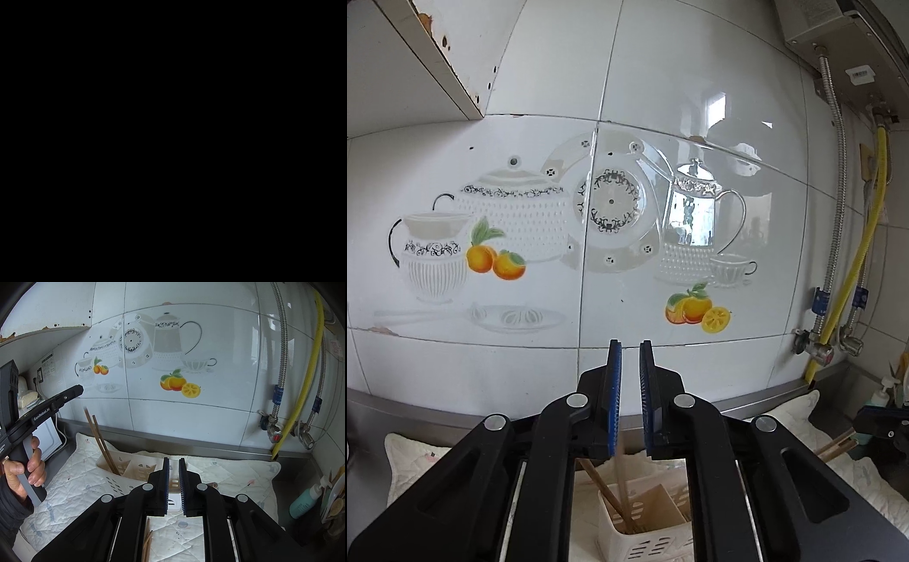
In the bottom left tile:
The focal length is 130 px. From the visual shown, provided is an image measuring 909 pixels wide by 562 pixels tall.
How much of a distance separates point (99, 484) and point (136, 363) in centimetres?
37.3

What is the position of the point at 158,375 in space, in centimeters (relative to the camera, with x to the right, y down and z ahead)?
(-3.3, -12.9, 30.6)

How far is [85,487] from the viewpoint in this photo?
33.3cm

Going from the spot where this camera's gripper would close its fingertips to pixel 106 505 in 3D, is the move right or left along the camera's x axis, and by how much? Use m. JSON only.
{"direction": "left", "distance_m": 0.038}

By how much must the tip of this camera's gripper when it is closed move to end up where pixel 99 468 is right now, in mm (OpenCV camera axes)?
(-157, 47, 116)

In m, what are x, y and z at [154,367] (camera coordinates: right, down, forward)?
(-0.042, -0.149, 0.296)

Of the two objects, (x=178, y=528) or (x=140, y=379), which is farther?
(x=140, y=379)

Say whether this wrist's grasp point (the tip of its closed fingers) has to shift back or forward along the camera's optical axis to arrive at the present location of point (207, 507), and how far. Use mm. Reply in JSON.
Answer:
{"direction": "back", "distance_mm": 70}

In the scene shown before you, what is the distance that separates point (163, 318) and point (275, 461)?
0.486 metres

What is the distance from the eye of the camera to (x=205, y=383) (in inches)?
11.36

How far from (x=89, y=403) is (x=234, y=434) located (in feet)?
1.610

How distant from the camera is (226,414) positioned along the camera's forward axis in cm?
31.3

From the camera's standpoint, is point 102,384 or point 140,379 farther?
point 102,384

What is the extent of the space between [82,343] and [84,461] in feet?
1.424

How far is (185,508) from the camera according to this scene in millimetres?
67

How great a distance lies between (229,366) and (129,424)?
0.333 m

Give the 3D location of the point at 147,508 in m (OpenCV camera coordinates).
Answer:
(-0.014, 0.047, 0.066)

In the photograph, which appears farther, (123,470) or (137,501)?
(123,470)

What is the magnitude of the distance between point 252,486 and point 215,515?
1.283ft

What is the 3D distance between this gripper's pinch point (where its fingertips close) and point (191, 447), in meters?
0.243

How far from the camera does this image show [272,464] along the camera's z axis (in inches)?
11.92

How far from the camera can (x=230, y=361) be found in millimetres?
245

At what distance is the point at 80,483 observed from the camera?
34.3 centimetres

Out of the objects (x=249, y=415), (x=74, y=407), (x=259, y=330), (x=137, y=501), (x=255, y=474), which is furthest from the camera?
(x=74, y=407)

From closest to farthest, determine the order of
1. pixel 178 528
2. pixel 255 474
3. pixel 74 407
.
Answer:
pixel 178 528 → pixel 255 474 → pixel 74 407

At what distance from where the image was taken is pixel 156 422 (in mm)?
380

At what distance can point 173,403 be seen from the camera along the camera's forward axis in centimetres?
33.5
